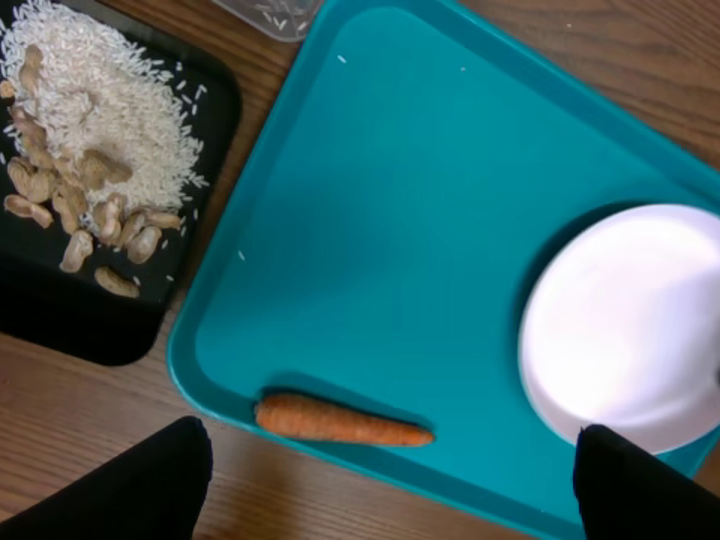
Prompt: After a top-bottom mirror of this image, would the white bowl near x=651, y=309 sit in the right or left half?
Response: right

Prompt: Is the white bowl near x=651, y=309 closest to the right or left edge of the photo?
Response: right

